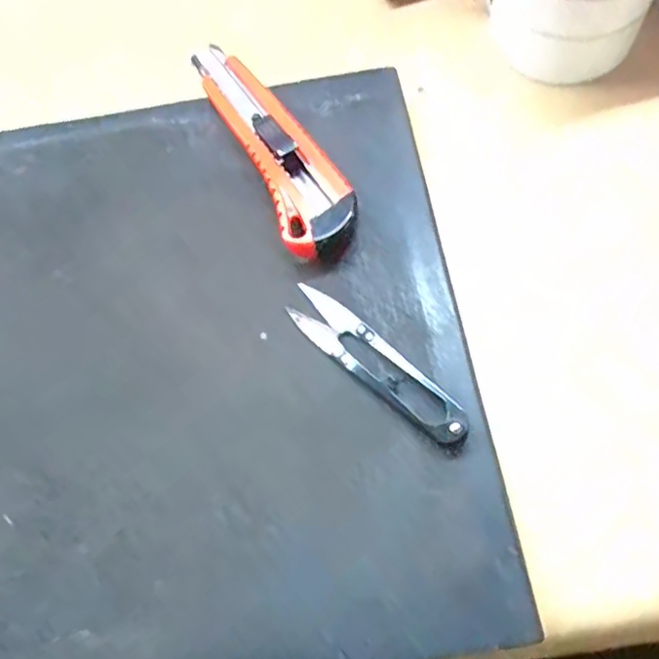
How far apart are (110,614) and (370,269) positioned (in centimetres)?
18.4

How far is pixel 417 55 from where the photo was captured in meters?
0.399

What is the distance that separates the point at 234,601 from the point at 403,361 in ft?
0.395

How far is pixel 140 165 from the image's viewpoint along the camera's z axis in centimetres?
35.0

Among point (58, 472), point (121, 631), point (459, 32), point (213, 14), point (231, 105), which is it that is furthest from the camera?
point (213, 14)

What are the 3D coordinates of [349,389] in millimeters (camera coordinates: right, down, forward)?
(9, 26, 279)

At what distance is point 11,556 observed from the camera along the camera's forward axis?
26.7 centimetres

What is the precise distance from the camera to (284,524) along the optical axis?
0.869 feet

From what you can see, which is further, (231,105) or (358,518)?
(231,105)

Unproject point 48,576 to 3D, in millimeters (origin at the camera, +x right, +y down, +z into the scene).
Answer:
(-115, 101, 263)

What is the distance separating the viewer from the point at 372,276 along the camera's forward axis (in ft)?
0.993

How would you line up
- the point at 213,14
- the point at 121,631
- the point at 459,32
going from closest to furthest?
the point at 121,631, the point at 459,32, the point at 213,14

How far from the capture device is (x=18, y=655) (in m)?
0.251

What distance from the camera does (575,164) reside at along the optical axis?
0.356 m

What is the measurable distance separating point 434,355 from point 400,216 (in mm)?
77

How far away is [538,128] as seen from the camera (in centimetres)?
36.3

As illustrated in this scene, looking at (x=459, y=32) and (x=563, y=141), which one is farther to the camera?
(x=459, y=32)

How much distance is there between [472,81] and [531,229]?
0.100m

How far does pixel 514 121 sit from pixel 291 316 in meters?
0.181

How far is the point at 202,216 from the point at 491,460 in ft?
0.706

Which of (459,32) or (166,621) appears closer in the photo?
(166,621)

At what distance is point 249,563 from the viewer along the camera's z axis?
0.261 meters

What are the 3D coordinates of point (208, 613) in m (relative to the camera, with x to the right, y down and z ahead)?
(-0.048, 0.112, 0.253)
